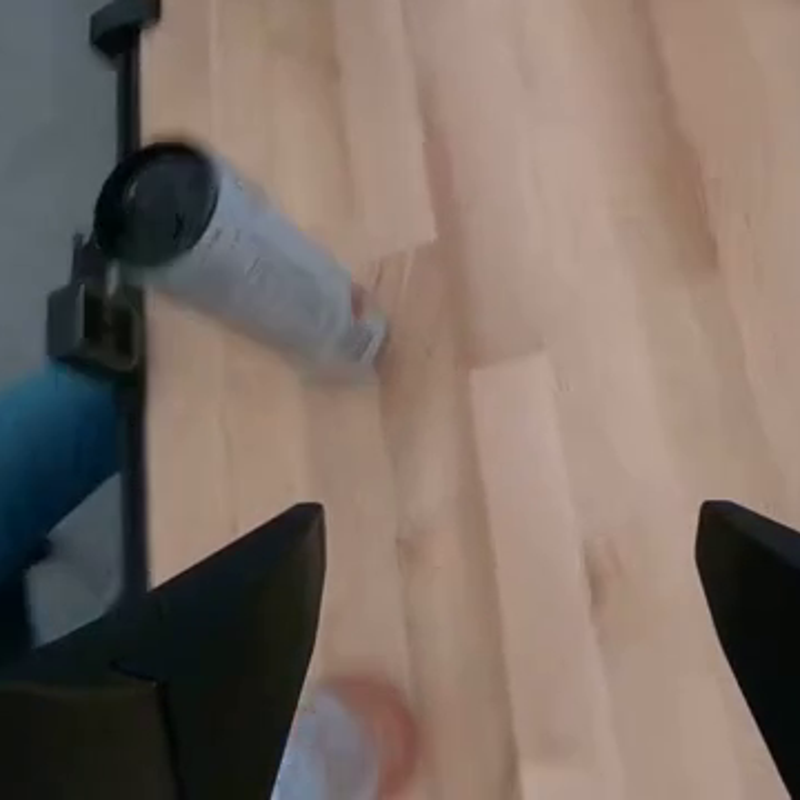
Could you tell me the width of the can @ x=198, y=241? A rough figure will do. 5 cm.
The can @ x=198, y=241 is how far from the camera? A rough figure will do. 25 cm.
